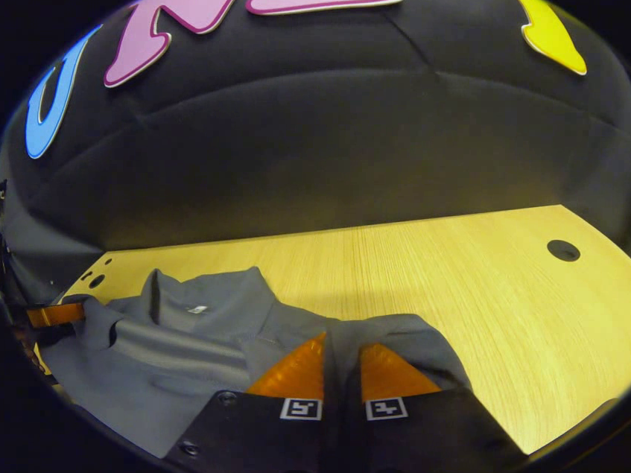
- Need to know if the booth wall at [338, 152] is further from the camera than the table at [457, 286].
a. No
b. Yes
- b. Yes
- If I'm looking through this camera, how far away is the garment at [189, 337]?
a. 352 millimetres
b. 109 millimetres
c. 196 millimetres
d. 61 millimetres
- c. 196 millimetres
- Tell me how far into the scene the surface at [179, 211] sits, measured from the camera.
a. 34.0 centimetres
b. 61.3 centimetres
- a. 34.0 centimetres
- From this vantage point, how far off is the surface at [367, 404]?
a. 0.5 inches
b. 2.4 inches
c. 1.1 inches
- b. 2.4 inches
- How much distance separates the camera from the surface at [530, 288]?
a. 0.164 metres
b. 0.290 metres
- a. 0.164 metres
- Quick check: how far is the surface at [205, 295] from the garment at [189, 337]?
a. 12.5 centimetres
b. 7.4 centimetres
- b. 7.4 centimetres
